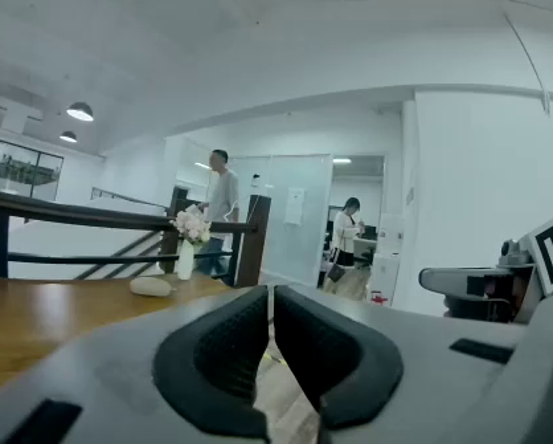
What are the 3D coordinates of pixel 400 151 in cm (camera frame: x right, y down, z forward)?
(198.9, -105.4, 278.4)

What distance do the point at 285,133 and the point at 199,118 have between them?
1.950 m

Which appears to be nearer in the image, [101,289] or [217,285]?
[101,289]

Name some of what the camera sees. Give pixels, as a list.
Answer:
- glasses case (150, 286)

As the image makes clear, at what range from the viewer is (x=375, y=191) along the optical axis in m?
3.786

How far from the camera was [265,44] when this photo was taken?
170.2 cm

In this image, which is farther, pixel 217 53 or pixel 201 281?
pixel 217 53

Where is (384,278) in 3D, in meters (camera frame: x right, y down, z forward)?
(1.187, 0.656, 2.093)

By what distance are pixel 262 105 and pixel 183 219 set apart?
139.3 centimetres

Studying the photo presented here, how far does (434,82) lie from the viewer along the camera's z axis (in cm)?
98.2

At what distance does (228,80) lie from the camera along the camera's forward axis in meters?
1.938

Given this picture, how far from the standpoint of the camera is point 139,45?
1999 mm

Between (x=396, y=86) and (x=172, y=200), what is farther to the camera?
(x=172, y=200)

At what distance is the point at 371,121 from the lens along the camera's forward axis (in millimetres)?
2945

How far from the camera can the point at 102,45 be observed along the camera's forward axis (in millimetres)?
1776

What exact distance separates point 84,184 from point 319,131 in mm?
6605

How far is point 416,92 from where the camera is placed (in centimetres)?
109.1

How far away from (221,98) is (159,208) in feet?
5.252
